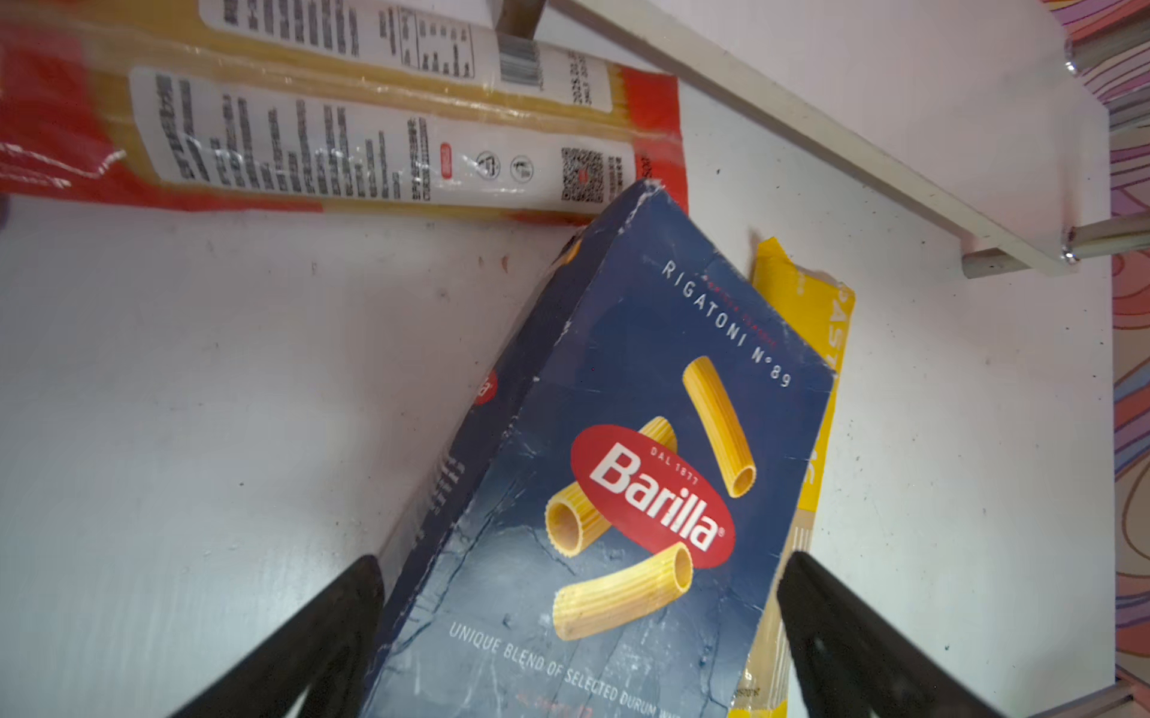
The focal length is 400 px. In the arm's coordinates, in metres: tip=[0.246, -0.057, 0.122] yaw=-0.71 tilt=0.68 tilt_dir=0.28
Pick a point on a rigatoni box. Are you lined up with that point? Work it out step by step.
Rigatoni box: at (581, 577)
Spot straight below the gripper: (522, 528)
Offset right in the picture ≈ 0.022 m
Offset up in the picture ≈ -0.019 m
Picture right, in the arm's axes = (cos(yaw), sin(yaw)) = (cos(-0.71), sin(-0.71)) = (0.758, -0.652)
Picture up, in the arm's axes = (-sin(yaw), cos(yaw)) = (0.652, 0.758)
Move = offset right × picture right + offset up × picture up = 0.022 × (0.758, -0.652) + (-0.019) × (0.652, 0.758) = (0.004, -0.029) m
New position = tip + move = (0.246, -0.057) + (0.004, -0.029) = (0.250, -0.086) m
Length of the move = √(0.004² + (-0.029)²) = 0.029 m
Lined up (within 0.02 m)? 0.029 ≥ 0.02, so no
